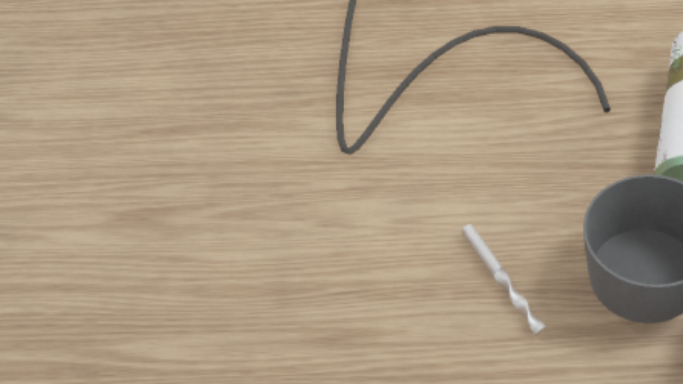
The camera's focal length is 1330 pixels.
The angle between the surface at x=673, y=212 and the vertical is 7 deg.
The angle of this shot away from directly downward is 37 deg.
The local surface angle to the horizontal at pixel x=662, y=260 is 0 deg.
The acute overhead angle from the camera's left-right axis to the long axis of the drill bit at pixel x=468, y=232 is 63 deg.
